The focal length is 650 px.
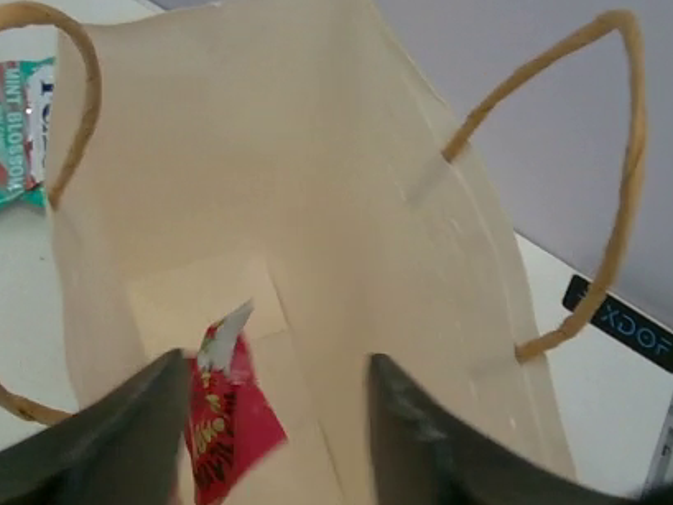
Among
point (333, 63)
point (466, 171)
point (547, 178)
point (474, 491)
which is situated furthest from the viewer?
point (547, 178)

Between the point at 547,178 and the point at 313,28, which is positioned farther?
the point at 547,178

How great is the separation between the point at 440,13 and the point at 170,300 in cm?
26.2

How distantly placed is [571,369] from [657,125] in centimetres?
19.8

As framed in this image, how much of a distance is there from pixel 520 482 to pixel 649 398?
0.511 metres

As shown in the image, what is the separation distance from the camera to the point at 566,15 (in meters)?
0.393

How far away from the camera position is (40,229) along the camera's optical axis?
1.492ft

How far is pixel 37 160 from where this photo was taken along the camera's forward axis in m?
0.447

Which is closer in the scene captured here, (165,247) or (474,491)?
(474,491)

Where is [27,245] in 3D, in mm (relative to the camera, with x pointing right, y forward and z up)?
(-220, 448, 5)

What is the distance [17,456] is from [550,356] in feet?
1.597

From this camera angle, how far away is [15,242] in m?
0.447

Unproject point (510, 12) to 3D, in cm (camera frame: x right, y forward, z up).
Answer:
(10.6, 40.8, 14.6)

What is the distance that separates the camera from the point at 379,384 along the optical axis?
0.407 feet

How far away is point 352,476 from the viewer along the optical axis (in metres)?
0.426

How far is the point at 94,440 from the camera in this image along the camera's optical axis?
0.088 m

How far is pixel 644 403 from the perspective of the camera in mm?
520

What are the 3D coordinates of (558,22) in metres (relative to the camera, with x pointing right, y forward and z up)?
(0.131, 0.397, 0.136)

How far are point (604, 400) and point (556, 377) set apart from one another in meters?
0.043

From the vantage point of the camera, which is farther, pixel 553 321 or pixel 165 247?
pixel 553 321

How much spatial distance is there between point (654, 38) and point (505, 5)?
0.086 m

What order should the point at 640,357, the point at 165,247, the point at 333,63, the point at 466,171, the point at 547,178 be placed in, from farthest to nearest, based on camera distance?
the point at 640,357 > the point at 547,178 > the point at 165,247 > the point at 333,63 > the point at 466,171

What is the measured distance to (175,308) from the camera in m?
0.441
